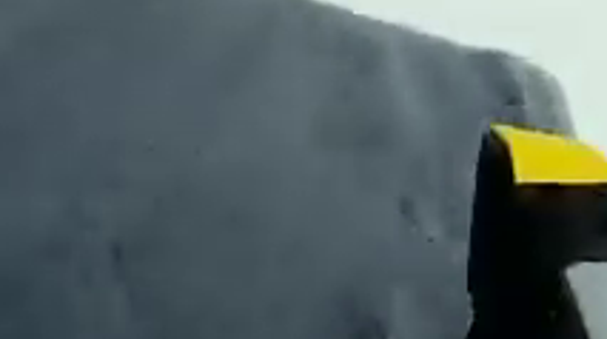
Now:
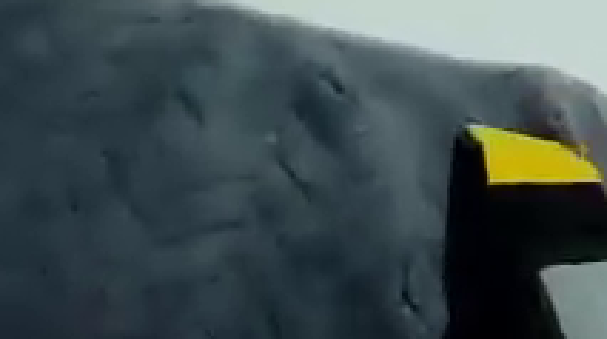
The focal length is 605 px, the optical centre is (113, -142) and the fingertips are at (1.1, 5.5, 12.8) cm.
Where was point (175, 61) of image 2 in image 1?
[219, 38]
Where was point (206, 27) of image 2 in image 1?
[254, 7]
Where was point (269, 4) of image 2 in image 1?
out of view
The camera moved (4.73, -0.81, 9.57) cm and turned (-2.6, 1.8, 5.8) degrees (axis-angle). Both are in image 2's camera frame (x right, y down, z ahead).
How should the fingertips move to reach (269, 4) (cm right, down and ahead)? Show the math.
Match in image 1: out of view, so can't triangulate
Depth by eye ≈ 22.9 cm
Right of the camera ≈ 6.2 cm
Down from the camera ≈ 5.8 cm
From the fingertips = (right, down, depth) - fingertips = (6.2, 5.8, 22.9) - (1.1, 5.5, 12.8) = (5.1, 0.3, 10.1) cm
Between the fingers? no
